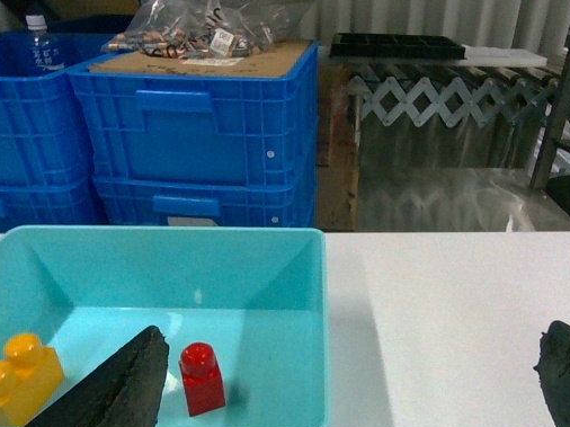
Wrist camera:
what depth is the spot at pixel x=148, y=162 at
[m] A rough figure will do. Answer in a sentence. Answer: Along the camera's viewing axis, the spot at pixel x=148, y=162 is 0.69 m out.
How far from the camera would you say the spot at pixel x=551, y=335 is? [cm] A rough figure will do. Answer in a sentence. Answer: From the viewpoint of this photo, the spot at pixel x=551, y=335 is 10 cm away.
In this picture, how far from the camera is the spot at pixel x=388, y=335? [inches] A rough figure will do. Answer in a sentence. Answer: The camera sees the spot at pixel x=388, y=335 at a depth of 18 in.
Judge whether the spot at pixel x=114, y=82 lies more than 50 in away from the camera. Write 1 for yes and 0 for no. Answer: 0
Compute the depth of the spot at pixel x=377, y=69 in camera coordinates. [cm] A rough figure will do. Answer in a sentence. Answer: From where the picture was taken, the spot at pixel x=377, y=69 is about 155 cm away.
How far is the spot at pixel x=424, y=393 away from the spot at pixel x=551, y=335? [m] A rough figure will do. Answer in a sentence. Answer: The distance from the spot at pixel x=424, y=393 to the spot at pixel x=551, y=335 is 0.34 m.
